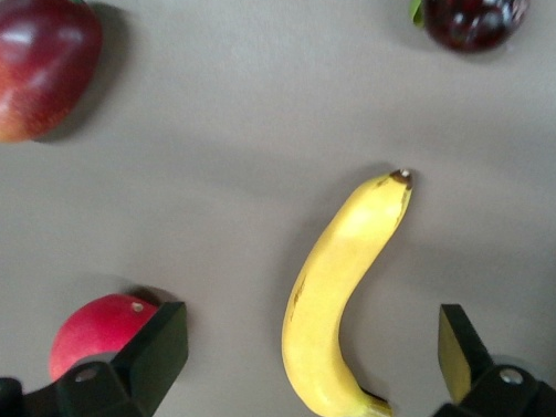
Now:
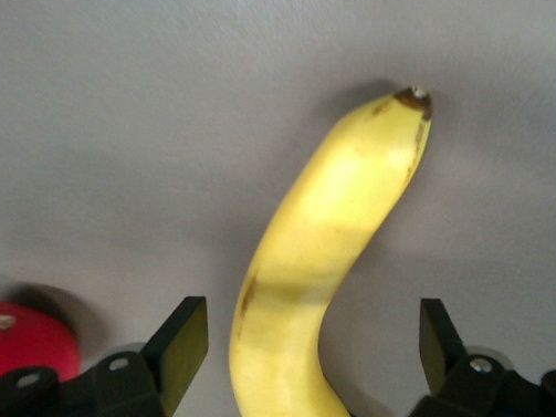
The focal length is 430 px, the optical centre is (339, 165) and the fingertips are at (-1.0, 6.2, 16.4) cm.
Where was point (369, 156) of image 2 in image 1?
[375, 209]
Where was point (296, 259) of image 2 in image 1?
[329, 270]
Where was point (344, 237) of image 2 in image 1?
[359, 257]
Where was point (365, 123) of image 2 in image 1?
[372, 190]
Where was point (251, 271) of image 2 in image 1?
[300, 278]
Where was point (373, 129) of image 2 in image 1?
[377, 194]
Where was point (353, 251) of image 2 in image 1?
[364, 266]
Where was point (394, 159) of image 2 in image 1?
[389, 212]
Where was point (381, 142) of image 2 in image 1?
[382, 201]
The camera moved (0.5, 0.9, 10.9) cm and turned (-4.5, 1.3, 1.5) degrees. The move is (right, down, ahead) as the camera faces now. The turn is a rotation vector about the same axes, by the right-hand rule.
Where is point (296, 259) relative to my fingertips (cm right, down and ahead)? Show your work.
Same point in image 1: (329, 270)
Lens distortion: small
Without the rotation = (329, 270) rotated by (4.5, -1.3, -1.5) degrees = (322, 235)
Disparity in x = 322 − 296 = 26 px
Pixels from centre = 322 − 339 = -17 px
Depth = (focal length × move right − pixels from centre × move ahead) ÷ disparity = (430 × 0.5 − (-17) × 10.9) ÷ 26 = (215 − (-185.3)) ÷ 26 = 400.3 ÷ 26 = 15.4 cm
Right of the camera = (x − centre x) × depth ÷ focal length = (296 − 339) × 15.4 ÷ 430 = -1.5 cm
Down from the camera = (y − centre y) × depth ÷ focal length = (259 − 165) × 15.4 ÷ 430 = 3.4 cm
Offset = (right, down, depth) − fingertips = (-1.5, 3.4, 15.4) − (-1.0, 6.2, 16.4) = (-0.5, -2.8, -1.0) cm
If I closed now, would that point be between the fingertips? no
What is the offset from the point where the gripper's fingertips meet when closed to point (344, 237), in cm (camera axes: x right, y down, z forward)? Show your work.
Same point in image 1: (359, 257)
Lens distortion: small
Without the rotation = (359, 257) rotated by (4.5, -1.3, -1.5) degrees = (351, 222)
Disparity in y = 222 − 237 = -15 px
Pixels from centre = 222 − 165 = 57 px
Depth = (focal length × move down − pixels from centre × move ahead) ÷ disparity = (430 × 0.9 − 57 × 10.9) ÷ (-15) = (387 − 621.3) ÷ (-15) = -234.3 ÷ (-15) = 15.6 cm
Right of the camera = (x − centre x) × depth ÷ focal length = (344 − 339) × 15.6 ÷ 430 = 0.2 cm
Down from the camera = (y − centre y) × depth ÷ focal length = (237 − 165) × 15.6 ÷ 430 = 2.6 cm
Offset = (right, down, depth) − fingertips = (0.2, 2.6, 15.6) − (-1.0, 6.2, 16.4) = (1.2, -3.6, -0.8) cm
If I closed now, would that point be between the fingertips? no
